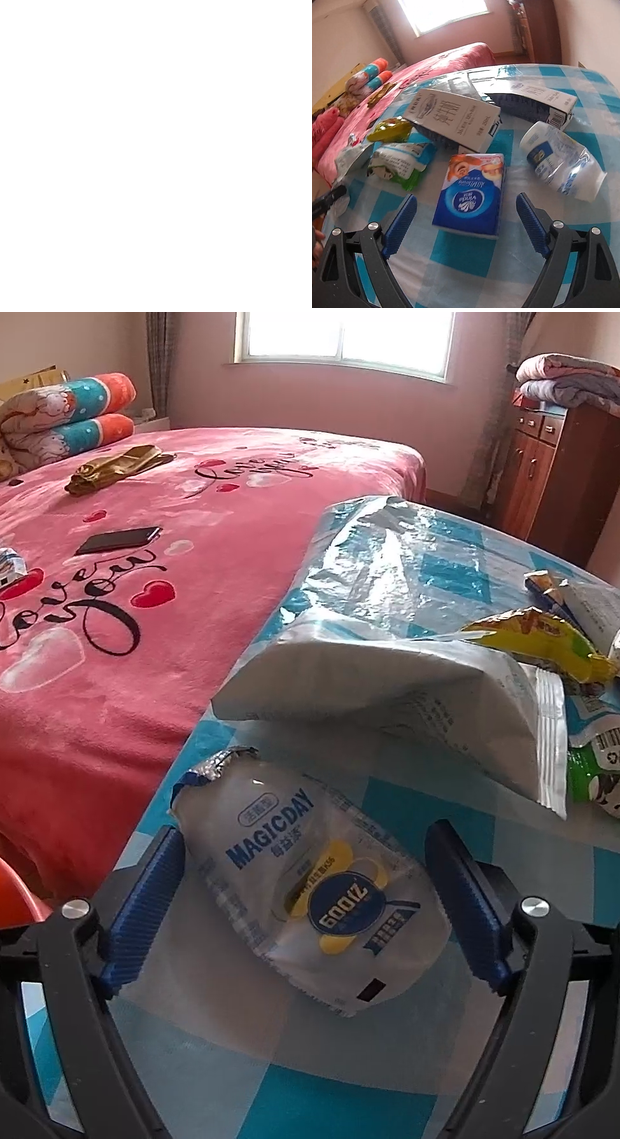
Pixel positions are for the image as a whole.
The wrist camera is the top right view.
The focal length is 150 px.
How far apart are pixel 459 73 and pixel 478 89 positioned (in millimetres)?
135

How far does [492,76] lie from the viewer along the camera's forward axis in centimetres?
29.4

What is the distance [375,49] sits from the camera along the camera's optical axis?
1.957 meters

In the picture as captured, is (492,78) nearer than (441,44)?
Yes

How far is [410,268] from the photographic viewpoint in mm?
108

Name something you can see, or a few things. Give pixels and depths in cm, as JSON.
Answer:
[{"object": "tissue pack", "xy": [470, 194], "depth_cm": 11.3}]

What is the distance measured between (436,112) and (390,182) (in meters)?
0.118

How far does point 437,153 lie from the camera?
0.195m

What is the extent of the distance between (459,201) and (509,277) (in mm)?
81

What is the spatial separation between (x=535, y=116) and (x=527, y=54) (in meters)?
2.155

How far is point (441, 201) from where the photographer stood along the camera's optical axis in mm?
118

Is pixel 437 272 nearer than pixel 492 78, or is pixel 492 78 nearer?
pixel 437 272

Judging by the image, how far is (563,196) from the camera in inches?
4.36

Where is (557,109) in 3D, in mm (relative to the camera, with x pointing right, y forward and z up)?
(100, 132, 50)

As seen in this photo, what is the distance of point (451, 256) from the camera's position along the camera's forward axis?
110mm

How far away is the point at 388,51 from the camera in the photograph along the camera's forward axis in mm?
2213

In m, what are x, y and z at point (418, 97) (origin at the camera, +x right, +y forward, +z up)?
(-0.069, 0.194, 0.082)
